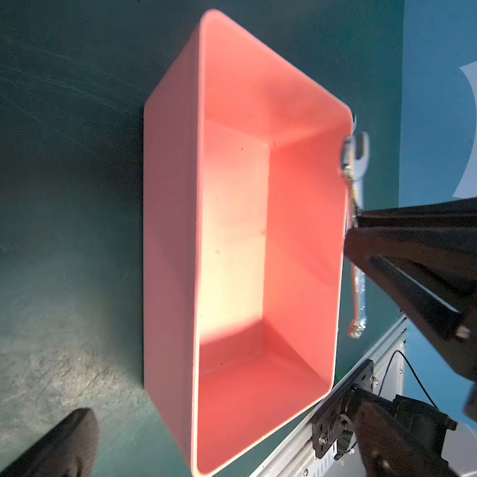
Input: In gripper-forward terms, how far away is the salmon-pink storage box @ (245, 187) from the tips, in inches? Number only.
Output: 7.6
Input: How much should the hand move in the plane at right angles to the fingers to point right at the salmon-pink storage box @ (245, 187), in inches? Number only. Count right and down as positive.
Output: (0.6, -0.8)
